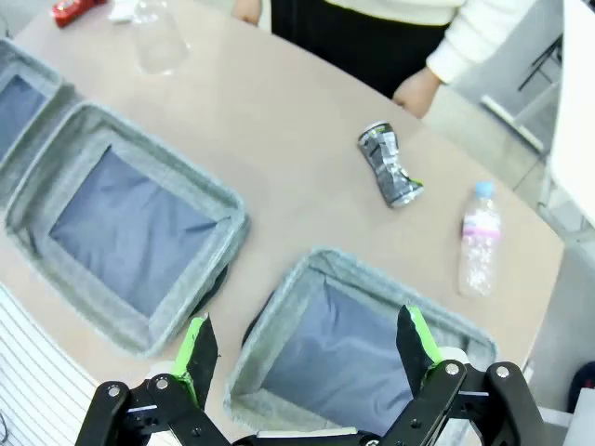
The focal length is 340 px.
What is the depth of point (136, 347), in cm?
35.7
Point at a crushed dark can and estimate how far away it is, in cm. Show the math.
Position in the image: (378, 143)
Edge pixels: (368, 127), (408, 201)
Apparent size = √((408 - 368)² + (201 - 127)²) = 84 px
True size ≈ 11.4 cm
Distance from the camera = focal length · true size / apparent size = 340 · 11.4 / 84 = 46.1 cm
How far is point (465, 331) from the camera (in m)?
0.373
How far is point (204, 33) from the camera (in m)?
0.505
